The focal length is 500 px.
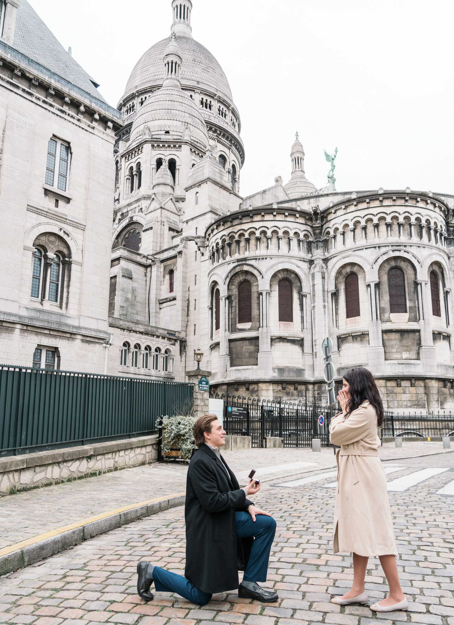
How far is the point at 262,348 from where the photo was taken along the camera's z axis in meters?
29.9

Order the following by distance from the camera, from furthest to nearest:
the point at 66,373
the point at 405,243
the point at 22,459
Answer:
the point at 405,243
the point at 66,373
the point at 22,459

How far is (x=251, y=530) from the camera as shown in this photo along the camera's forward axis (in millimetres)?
4060

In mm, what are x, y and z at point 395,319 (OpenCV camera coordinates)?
(9593, 417, 28343)

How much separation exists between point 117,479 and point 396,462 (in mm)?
8418

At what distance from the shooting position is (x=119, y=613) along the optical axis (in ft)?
12.6

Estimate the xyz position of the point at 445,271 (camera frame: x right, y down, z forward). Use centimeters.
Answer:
(1322, -251, 3015)

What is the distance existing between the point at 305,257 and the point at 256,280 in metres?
3.51

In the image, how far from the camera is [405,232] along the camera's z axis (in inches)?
1139

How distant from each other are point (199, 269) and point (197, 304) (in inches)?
101

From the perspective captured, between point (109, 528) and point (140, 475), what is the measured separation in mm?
4293

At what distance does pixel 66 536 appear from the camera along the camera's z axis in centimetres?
571

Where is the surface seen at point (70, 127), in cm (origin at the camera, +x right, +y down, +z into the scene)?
(-690, -816, 2184)

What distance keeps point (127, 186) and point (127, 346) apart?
28.7 m

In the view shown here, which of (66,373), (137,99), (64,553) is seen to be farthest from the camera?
(137,99)

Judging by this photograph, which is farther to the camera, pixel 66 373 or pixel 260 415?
pixel 260 415

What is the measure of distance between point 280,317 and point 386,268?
22.7 feet

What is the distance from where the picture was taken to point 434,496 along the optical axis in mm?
8620

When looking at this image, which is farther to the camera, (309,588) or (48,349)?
(48,349)

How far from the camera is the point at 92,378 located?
37.3ft

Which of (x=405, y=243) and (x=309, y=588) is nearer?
(x=309, y=588)

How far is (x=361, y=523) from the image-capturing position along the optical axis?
3.87 meters

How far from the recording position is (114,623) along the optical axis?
3.66 meters
